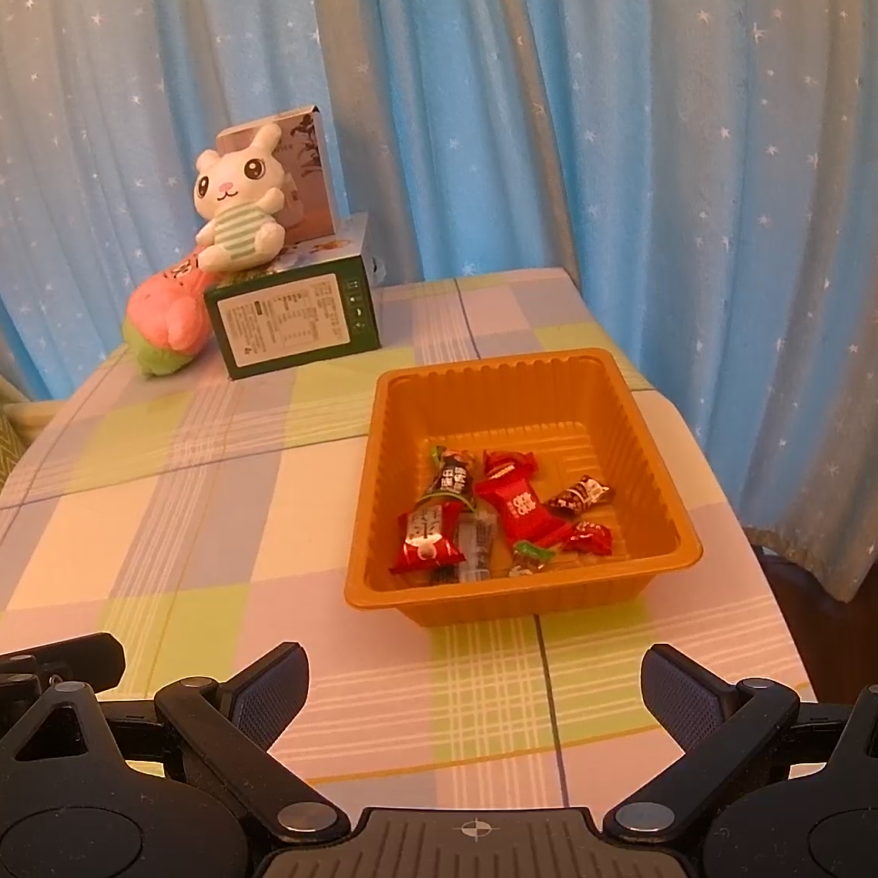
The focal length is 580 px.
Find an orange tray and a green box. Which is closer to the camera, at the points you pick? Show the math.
Orange tray: pixel (568, 409), depth: about 53.4 cm
Green box: pixel (303, 308), depth: about 64.5 cm
Comparison: 53.4 < 64.5
Answer: orange tray
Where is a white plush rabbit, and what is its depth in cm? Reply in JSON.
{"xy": [239, 190], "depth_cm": 57.4}
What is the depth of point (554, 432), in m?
0.534
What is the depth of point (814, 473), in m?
1.106
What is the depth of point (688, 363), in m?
0.961
